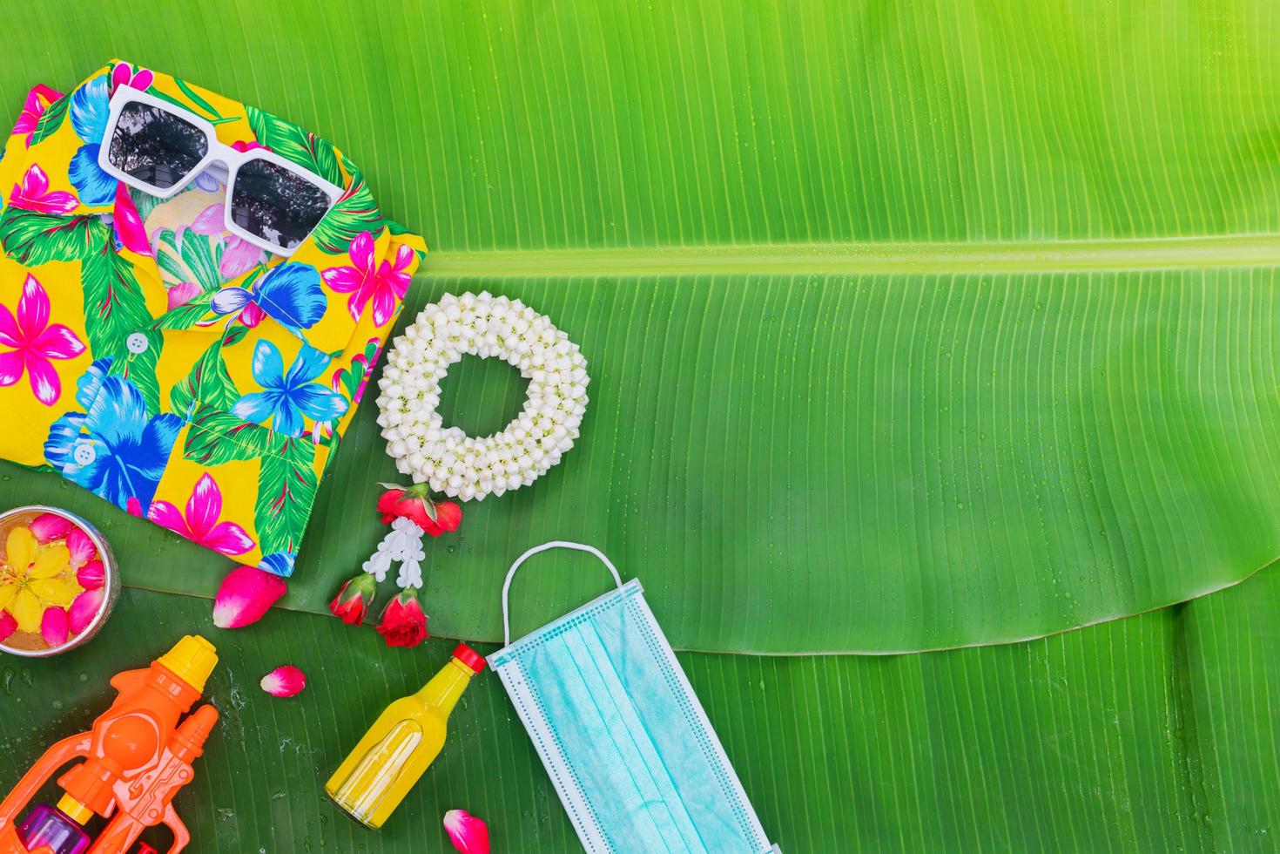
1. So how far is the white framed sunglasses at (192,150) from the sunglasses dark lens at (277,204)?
56 mm.
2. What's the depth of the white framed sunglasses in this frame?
497 mm.
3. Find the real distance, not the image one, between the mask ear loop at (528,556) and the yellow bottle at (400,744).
128 mm.
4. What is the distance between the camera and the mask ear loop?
516 mm.
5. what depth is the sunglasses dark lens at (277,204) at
499 mm.
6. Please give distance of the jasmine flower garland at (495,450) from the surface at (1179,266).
406 mm.
